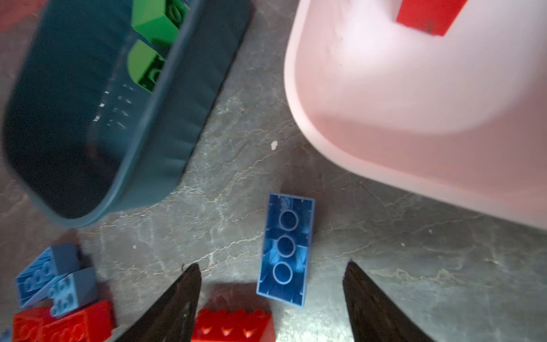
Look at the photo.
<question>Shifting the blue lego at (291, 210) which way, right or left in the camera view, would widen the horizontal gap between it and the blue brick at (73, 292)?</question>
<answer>Right</answer>
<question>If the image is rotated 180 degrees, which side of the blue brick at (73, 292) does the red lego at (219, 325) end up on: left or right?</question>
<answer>Left</answer>
